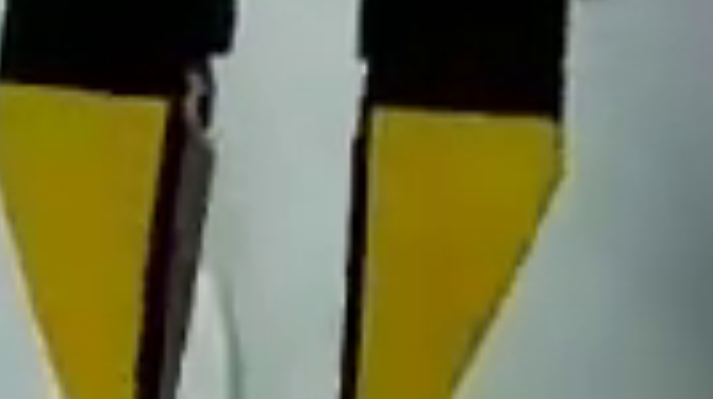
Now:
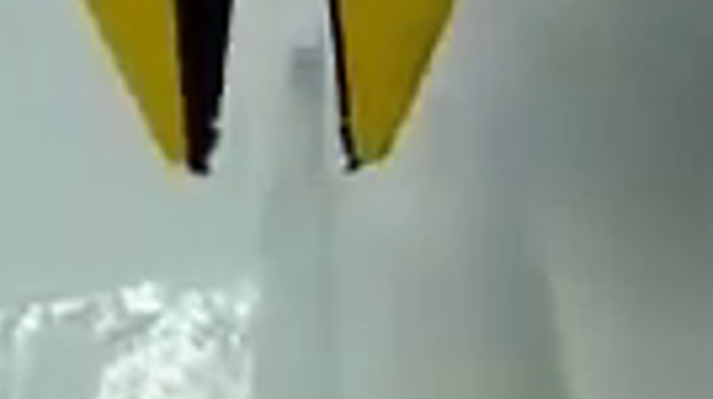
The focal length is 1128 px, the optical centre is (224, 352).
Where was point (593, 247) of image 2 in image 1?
[640, 385]
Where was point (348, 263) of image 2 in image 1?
hidden
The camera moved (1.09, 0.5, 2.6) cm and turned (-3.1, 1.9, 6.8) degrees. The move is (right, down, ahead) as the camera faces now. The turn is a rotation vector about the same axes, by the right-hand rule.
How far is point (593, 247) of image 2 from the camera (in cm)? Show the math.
Same point in image 1: (640, 385)
Lens distortion: too large to triangulate
Depth ≈ 22.0 cm
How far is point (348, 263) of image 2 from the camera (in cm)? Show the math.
Same point in image 1: hidden, so can't triangulate
Depth ≈ 24.0 cm
